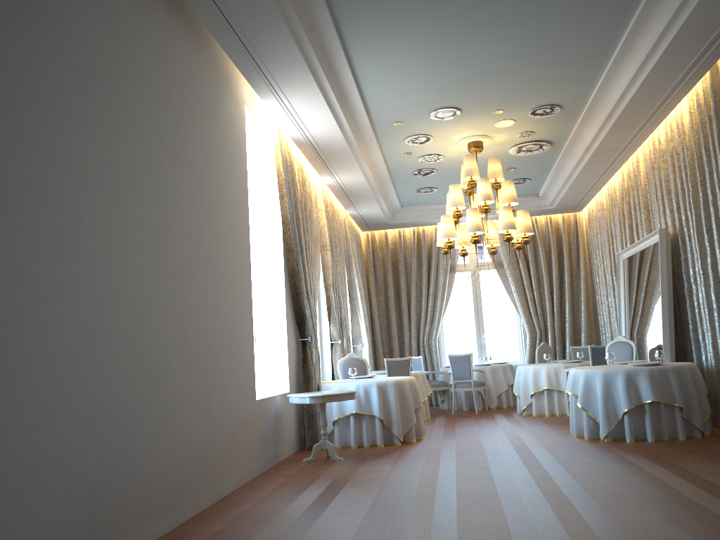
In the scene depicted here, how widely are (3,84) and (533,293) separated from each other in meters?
12.2

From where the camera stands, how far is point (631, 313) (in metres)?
10.0

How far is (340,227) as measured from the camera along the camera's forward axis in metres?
11.8

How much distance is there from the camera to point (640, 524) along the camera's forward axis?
3.91m

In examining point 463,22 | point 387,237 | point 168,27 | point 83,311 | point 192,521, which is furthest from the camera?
point 387,237

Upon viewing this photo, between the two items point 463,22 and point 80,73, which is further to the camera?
point 463,22

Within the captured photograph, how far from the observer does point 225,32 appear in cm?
552

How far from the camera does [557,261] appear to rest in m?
13.9

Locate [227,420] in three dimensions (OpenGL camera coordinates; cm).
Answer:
(-122, -139, -574)

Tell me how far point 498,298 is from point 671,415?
535 inches

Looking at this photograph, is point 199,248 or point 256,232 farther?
point 256,232

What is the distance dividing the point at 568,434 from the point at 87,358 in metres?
6.30

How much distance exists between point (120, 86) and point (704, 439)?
272 inches

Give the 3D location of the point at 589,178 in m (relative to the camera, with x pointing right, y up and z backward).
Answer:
(4.12, 1.63, -11.18)

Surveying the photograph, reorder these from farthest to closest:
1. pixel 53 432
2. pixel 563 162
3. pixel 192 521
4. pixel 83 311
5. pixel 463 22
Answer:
pixel 563 162
pixel 463 22
pixel 192 521
pixel 83 311
pixel 53 432

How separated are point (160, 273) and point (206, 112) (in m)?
1.93

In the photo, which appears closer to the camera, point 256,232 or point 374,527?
point 374,527

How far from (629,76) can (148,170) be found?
5.56m

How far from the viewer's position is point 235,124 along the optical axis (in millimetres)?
6685

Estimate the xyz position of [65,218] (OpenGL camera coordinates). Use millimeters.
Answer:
(-1669, 292, -3528)

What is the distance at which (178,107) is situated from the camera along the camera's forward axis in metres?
5.23

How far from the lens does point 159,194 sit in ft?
15.5

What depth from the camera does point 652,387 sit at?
23.4ft
